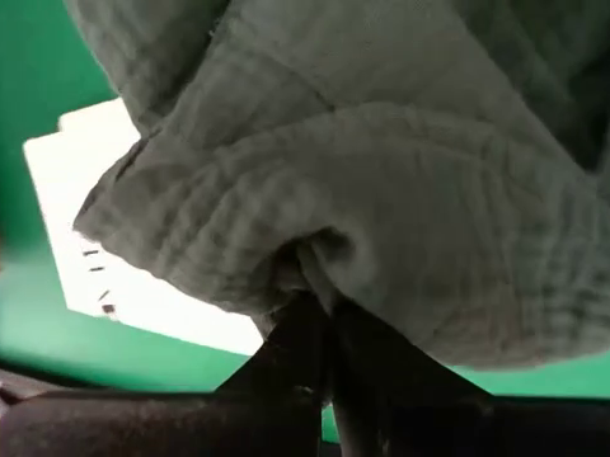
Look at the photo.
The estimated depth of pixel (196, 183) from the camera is 0.108 meters.
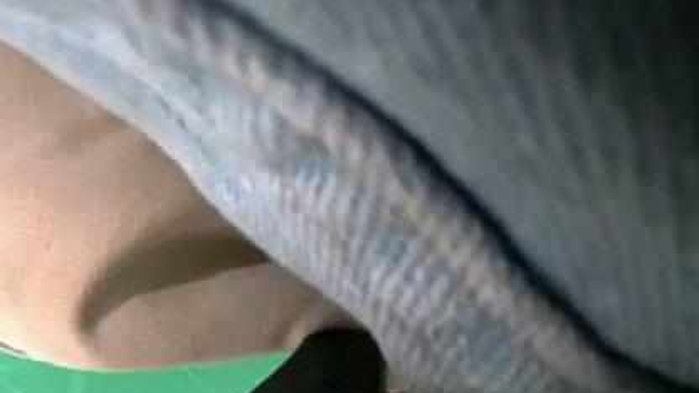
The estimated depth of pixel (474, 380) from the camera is 0.053 meters.
